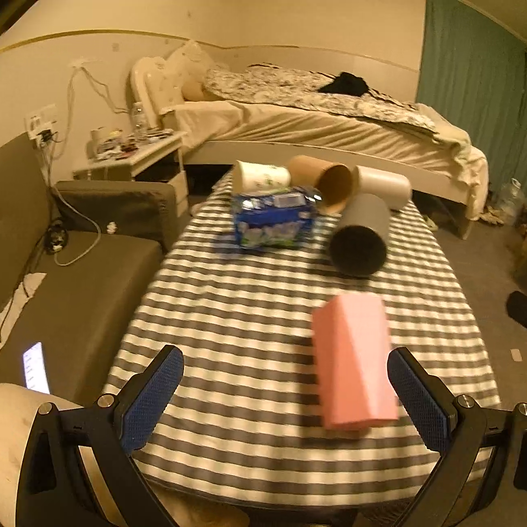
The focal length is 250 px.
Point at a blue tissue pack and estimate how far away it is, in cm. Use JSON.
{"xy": [279, 218], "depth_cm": 27.8}
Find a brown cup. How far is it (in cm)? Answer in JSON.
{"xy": [335, 182], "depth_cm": 39.0}
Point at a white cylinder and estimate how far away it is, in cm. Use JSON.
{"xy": [391, 187], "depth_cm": 37.7}
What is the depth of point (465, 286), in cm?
104.7
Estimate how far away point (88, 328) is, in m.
0.42
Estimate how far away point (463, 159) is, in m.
1.00
